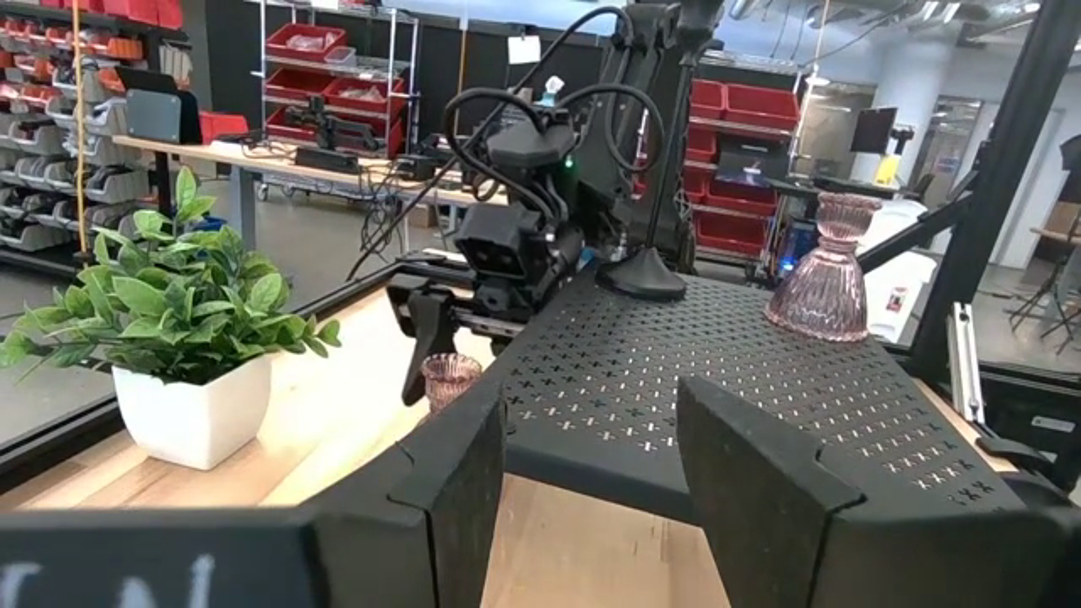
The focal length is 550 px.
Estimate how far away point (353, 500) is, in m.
0.059
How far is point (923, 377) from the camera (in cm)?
71.0
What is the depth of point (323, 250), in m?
3.638
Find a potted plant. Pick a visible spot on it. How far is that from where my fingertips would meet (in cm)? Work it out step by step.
Where the fingertips would meet: pixel (595, 405), depth ≈ 11.0 cm
Potted plant: pixel (171, 313), depth ≈ 29.7 cm
Ahead = object depth − fingertip depth = 29.7 − 11.0 = 18.7 cm
Right of the fingertips ≈ -21.4 cm
Down from the fingertips ≈ -1.7 cm
Straight-line distance = √(ahead² + right² + down²) = √(18.7² + (-21.4)² + (-1.7)²) = 28.5 cm
